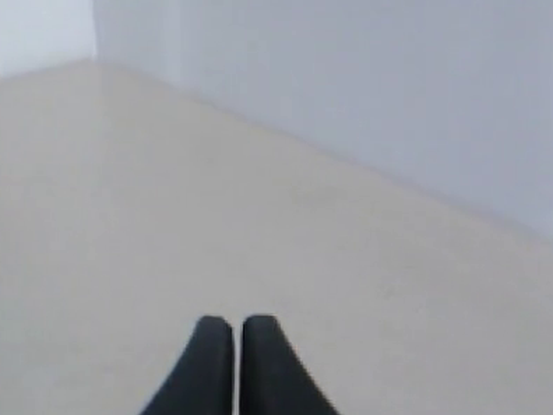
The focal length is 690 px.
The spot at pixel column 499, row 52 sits 52 centimeters from the camera.
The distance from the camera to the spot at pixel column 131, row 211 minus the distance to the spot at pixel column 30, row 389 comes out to 20 centimeters.
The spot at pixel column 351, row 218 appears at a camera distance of 59 centimeters.
